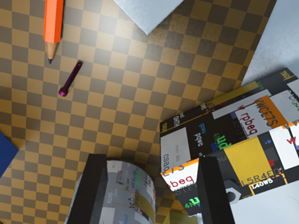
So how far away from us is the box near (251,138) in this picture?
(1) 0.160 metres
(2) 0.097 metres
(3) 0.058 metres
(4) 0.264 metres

1

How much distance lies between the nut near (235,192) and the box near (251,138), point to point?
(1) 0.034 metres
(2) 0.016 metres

1

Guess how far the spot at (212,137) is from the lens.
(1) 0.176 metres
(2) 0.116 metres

1

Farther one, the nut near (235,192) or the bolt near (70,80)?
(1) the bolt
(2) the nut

1

